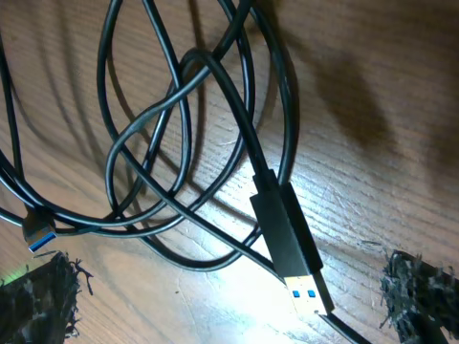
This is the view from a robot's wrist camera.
Question for the scene: gripper goes 2.6 cm ahead in its facing direction — is the small plug @ column 39, row 225 still beyond it? Answer yes or no.
Answer:
yes
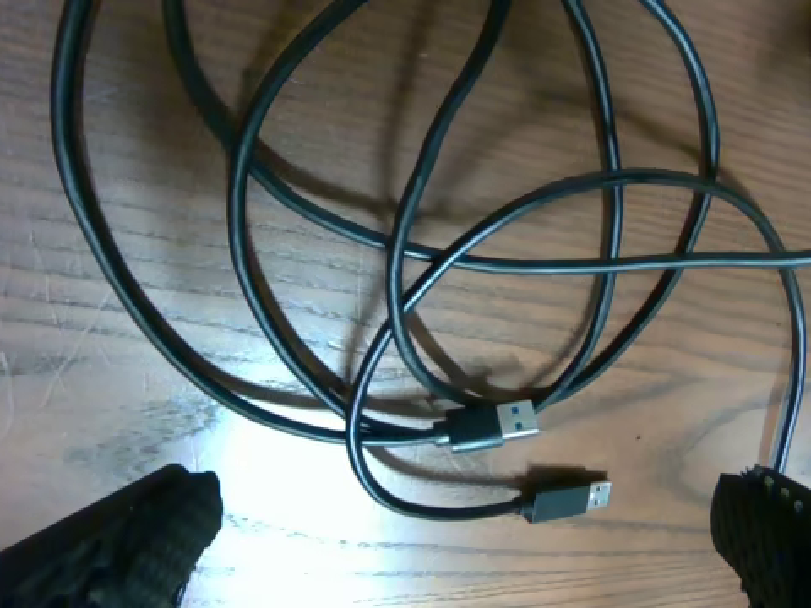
Question for the scene: gripper goes 6 cm ahead in its facing direction — is the black USB plug @ column 477, row 428 still beyond it? Answer yes or no.
Answer:
yes
